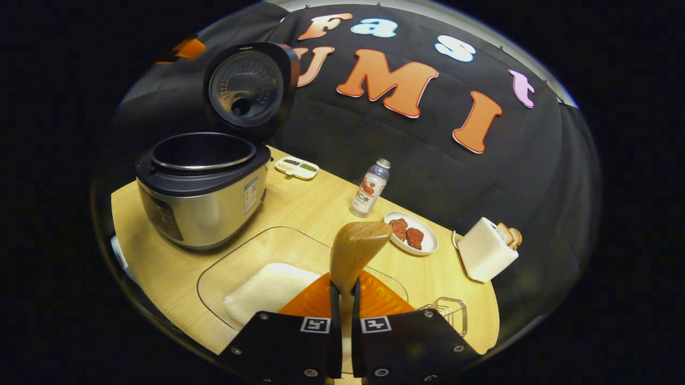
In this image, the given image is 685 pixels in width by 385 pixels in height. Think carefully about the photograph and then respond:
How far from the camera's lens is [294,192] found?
1.751ft

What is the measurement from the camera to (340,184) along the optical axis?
2.352 ft

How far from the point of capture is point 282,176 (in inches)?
24.06

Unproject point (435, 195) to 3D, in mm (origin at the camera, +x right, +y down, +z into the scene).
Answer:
(408, -2, 679)

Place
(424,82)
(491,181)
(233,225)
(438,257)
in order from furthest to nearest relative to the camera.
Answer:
(491,181)
(424,82)
(438,257)
(233,225)

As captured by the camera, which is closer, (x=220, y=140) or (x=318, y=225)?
(x=220, y=140)

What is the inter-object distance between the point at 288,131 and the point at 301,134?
89mm

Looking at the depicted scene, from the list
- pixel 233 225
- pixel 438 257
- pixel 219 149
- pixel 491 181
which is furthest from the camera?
pixel 491 181

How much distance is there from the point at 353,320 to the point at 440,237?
0.615 m

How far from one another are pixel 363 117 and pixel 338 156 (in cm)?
23.1

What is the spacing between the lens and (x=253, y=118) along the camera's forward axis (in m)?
0.281

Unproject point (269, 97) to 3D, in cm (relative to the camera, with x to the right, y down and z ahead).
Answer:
(-13.0, -19.9, 23.7)

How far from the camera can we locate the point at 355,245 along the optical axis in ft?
0.302

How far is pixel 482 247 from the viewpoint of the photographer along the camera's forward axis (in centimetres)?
37.0

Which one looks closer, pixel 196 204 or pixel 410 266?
pixel 196 204

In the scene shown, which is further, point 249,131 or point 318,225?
point 318,225

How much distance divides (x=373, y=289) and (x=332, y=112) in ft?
2.542

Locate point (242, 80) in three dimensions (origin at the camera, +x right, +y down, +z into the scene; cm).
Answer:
(-18.8, -24.7, 20.8)

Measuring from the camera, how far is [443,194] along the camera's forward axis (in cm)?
66.3

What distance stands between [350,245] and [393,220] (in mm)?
468

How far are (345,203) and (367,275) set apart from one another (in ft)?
1.511

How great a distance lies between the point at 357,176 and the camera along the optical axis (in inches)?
30.48

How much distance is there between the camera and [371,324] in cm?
6.1
